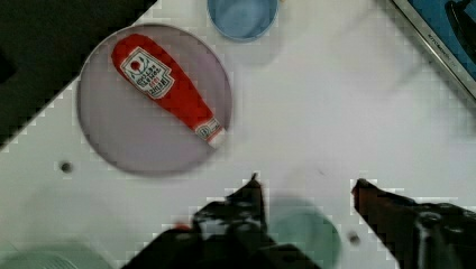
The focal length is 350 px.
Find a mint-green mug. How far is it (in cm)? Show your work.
Pixel: (305, 232)
Edges: (269, 207), (340, 250)
Size in the image = sqrt((340 - 269)^2 + (250 - 207)^2) = 83 px
Real size: about 14.0 cm
Distance = focal length * real size / size in the image = 350 * 14.0 / 83 = 59.0 cm
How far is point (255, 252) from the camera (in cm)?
8.4
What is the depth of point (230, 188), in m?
0.59
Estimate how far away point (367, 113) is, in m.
0.59
